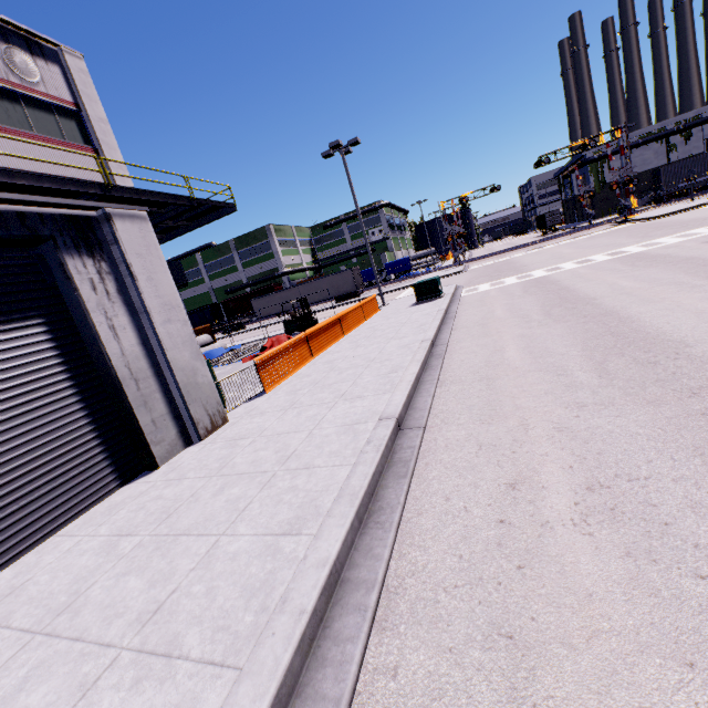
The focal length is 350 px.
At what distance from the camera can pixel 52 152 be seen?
13844 millimetres

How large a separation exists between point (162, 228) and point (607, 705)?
2202 cm

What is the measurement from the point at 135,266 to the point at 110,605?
5.72 metres

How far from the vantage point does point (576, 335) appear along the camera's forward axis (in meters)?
7.82

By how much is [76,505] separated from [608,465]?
24.6 ft

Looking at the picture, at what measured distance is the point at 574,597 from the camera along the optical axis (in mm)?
2545

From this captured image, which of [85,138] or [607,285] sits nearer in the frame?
[607,285]

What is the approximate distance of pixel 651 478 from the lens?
3387 millimetres

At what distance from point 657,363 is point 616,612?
462 centimetres

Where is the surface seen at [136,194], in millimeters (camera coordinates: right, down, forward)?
(-8132, -5980, 13242)

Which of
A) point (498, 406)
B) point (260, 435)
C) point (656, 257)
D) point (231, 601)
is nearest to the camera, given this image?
point (231, 601)

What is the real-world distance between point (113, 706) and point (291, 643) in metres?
1.31

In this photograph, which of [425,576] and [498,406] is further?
[498,406]

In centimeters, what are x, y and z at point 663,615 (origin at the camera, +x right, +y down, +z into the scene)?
(199, 169, 228)

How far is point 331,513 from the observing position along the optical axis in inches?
150

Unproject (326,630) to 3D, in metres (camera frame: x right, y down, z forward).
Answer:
(-0.21, 2.17, 2.79)

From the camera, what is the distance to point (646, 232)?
22.2 m

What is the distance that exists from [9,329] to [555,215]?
69.1 m

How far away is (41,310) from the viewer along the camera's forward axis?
5754mm

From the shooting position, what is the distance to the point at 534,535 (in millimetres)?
3148

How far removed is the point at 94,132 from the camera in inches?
608

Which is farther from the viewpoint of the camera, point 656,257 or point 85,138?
point 85,138

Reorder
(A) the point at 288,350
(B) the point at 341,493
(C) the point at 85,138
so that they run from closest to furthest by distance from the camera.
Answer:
(B) the point at 341,493, (A) the point at 288,350, (C) the point at 85,138
